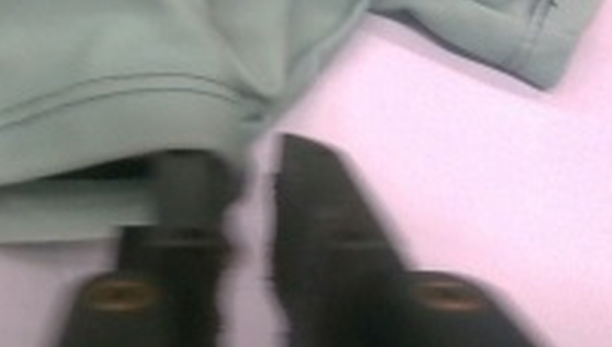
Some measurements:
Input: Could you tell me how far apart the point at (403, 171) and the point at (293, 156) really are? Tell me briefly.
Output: 8.1 centimeters
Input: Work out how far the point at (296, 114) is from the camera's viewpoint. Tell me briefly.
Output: Looks like 17.8 centimeters.
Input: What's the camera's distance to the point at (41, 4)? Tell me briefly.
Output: That's 11.4 centimeters.
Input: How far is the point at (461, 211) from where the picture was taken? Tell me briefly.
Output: Close to 17.8 centimeters.
